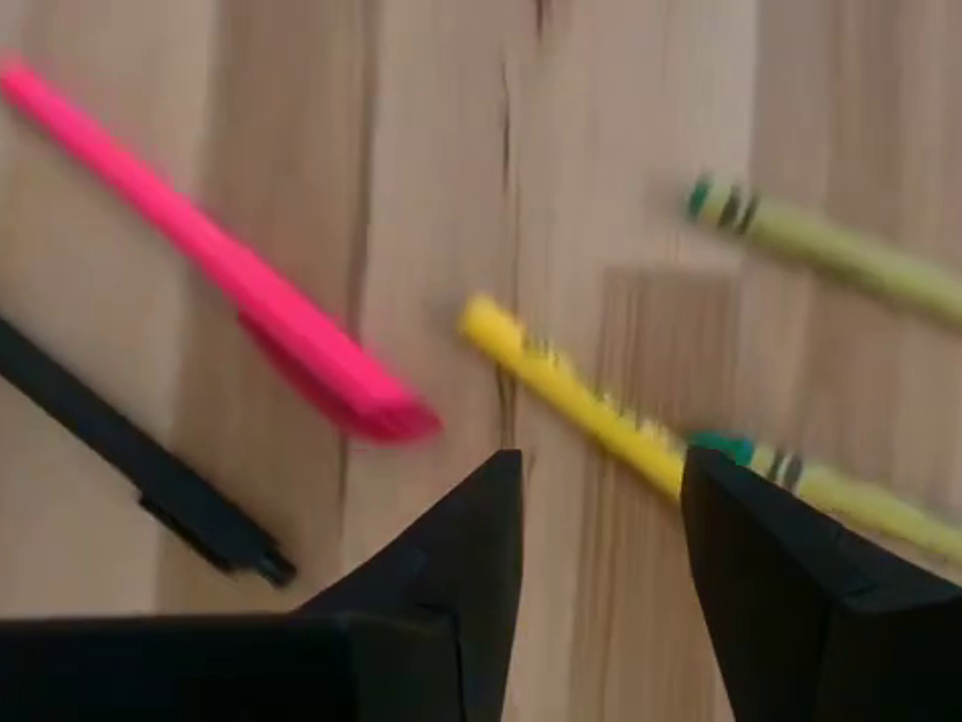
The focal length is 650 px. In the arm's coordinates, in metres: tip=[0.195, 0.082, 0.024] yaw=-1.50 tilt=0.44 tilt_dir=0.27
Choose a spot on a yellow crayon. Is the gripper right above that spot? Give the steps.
Yellow crayon: pixel (558, 392)
Going straight down, the gripper lands at: (604, 457)
Offset right in the image ≈ -0.011 m
Offset up in the image ≈ 0.015 m
Image right, in the arm's axes = (cos(yaw), sin(yaw)) = (cos(-1.50), sin(-1.50)) = (0.071, -0.997)
Image up, in the arm's axes = (-sin(yaw), cos(yaw)) = (0.997, 0.071)
Move = offset right * image right + offset up * image up = -0.011 * (0.071, -0.997) + 0.015 * (0.997, 0.071) = (0.014, 0.012) m
New position = tip + move = (0.195, 0.082) + (0.014, 0.012) = (0.209, 0.094) m
Distance to move = sqrt(0.014^2 + 0.012^2) = 0.018 m
Lined up (within 0.02 m)? 0.018 < 0.02, so yes
